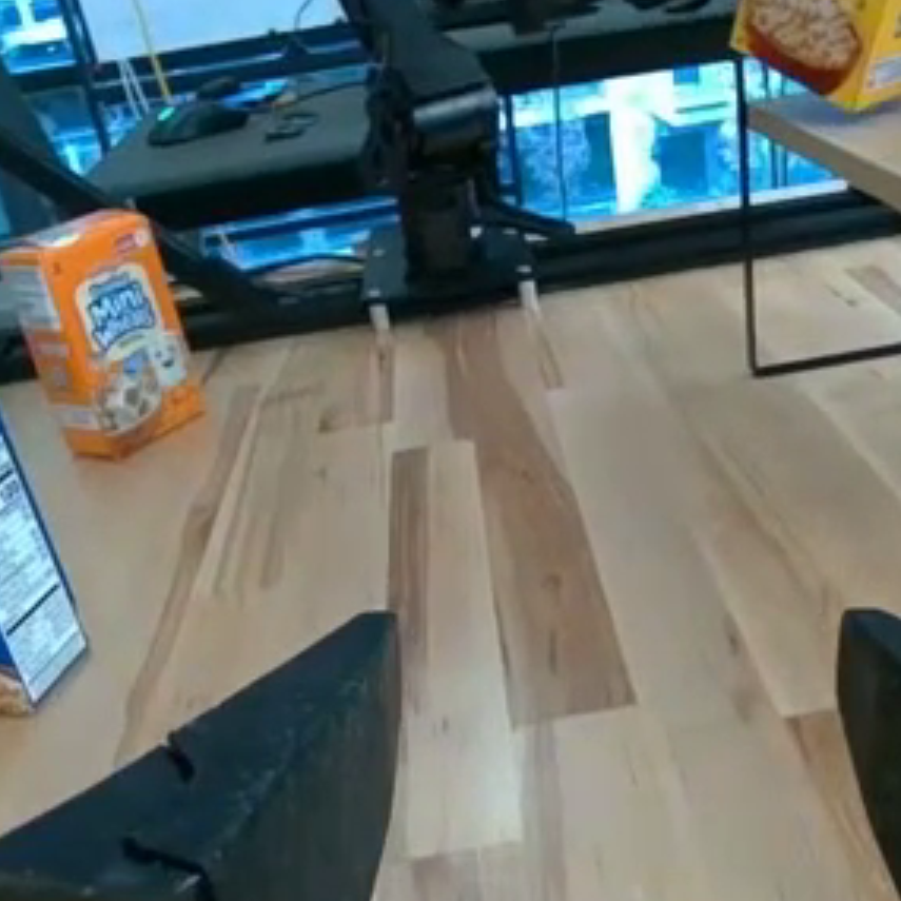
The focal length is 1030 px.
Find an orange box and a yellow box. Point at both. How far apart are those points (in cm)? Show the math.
Orange box: at (83, 270), depth ≈ 55.4 cm
Yellow box: at (842, 1), depth ≈ 40.6 cm
Difference in the image plane ≈ 37.5 cm
Depth difference = 55.4 - 40.6 = 14.8 cm
Straight-line distance = √(difference in the image plane² + depth difference²) = √(37.5² + 14.8²) = 40.3 cm
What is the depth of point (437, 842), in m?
0.310
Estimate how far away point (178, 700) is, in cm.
38.6
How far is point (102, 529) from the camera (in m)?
0.517
